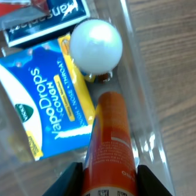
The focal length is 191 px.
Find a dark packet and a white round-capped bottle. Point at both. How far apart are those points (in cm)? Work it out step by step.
Dark packet: at (40, 26), depth ≈ 16.4 cm
White round-capped bottle: at (96, 45), depth ≈ 10.4 cm
Offset across the image ≈ 6.4 cm
Depth offset = 16.4 − 10.4 = 6.0 cm
Straight-line distance = √(offset across the image² + depth offset²) = √(6.4² + 6.0²) = 8.8 cm
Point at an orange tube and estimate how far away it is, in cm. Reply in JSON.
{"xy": [108, 147], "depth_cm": 9.7}
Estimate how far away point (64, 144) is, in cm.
20.2
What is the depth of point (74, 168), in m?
0.08
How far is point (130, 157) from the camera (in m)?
0.10
